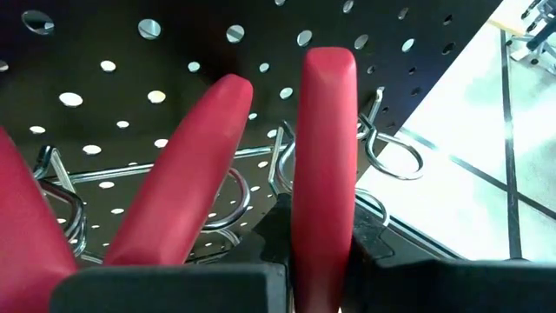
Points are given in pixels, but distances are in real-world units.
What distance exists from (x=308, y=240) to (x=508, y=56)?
4.37 meters

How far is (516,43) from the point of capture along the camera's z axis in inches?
131.12

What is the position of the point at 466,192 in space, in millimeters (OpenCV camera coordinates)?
(1130, 216, 1715)

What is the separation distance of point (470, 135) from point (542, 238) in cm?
80.6

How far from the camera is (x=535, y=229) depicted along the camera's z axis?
1.66m

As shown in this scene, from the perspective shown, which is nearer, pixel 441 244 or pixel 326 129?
pixel 326 129

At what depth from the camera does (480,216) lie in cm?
162.1

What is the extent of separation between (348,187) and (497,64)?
12.923 feet

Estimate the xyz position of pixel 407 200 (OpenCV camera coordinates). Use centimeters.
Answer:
(69.1, 23.7, 155.2)

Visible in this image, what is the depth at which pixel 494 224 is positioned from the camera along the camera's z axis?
1.61m

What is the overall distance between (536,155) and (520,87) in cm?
109.8

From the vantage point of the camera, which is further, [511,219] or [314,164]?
[511,219]

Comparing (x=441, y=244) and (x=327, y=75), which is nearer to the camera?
(x=327, y=75)

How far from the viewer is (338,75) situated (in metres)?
0.07

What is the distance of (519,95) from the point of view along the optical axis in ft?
8.99

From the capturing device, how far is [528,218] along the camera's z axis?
67.44 inches

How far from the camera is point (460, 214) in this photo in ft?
5.21
